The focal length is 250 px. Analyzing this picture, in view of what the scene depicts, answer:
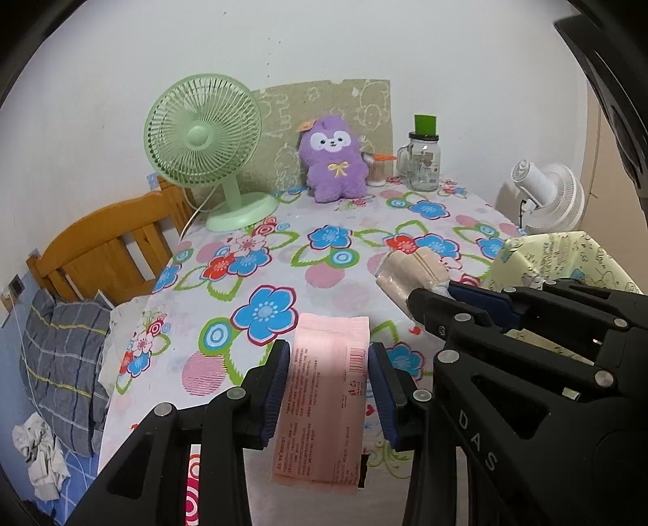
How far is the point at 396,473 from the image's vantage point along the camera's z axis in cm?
14.7

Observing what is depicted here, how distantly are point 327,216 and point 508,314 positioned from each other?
421 mm

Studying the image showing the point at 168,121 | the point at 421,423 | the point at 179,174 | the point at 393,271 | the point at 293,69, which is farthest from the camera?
the point at 293,69

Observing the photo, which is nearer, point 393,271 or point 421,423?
point 421,423

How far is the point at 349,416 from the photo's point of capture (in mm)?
100

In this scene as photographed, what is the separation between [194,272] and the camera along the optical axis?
38.7 centimetres

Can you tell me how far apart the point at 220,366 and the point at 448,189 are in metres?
0.615

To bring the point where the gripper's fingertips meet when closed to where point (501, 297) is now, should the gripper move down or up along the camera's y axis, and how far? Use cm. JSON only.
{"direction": "up", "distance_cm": 2.8}

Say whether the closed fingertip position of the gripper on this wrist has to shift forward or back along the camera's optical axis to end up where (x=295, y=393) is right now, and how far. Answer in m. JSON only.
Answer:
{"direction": "back", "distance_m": 0.023}

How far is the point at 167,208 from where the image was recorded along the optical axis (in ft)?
1.814

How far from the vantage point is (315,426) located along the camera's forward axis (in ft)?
0.322

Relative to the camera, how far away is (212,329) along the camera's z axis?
0.927ft

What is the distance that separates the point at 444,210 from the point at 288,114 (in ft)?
1.421

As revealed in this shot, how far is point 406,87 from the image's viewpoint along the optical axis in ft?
1.595

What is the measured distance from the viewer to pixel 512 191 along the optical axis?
0.715 meters

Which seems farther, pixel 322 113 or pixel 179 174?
pixel 322 113

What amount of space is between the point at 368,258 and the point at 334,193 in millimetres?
226

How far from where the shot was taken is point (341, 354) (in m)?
0.119

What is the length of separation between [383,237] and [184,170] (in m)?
0.365

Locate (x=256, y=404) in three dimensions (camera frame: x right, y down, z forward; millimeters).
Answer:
(-24, 41, 74)

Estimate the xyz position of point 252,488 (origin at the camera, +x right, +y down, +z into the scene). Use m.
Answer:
(-0.060, 0.168, 0.144)

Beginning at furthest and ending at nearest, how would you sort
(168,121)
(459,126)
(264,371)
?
(459,126), (168,121), (264,371)

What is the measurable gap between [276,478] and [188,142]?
0.442 m

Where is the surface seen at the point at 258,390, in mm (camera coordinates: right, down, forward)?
(-24, 39, 81)

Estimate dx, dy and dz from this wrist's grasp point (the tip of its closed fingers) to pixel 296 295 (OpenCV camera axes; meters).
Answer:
(-0.038, -0.018, 0.183)

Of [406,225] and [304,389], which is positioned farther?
[406,225]

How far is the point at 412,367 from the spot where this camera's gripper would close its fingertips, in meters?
0.130
